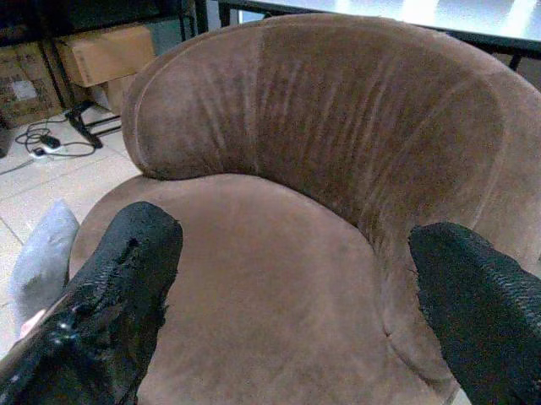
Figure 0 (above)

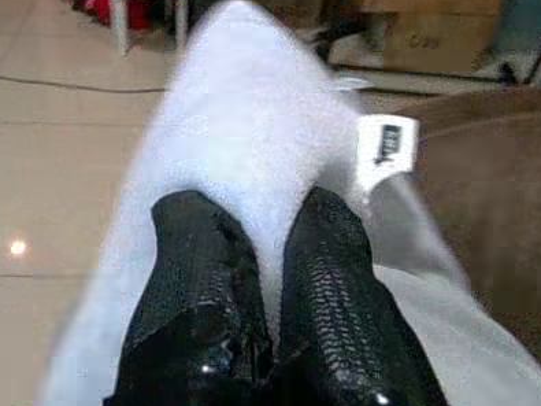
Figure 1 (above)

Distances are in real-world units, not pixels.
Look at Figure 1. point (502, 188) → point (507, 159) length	2.9 centimetres
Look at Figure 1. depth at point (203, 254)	7.0 centimetres
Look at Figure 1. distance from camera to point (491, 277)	62.1 centimetres
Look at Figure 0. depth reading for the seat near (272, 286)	55.6 centimetres
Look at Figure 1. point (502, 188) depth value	59.2 centimetres
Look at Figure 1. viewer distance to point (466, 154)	60.2 centimetres
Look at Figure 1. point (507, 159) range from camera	58.8 centimetres
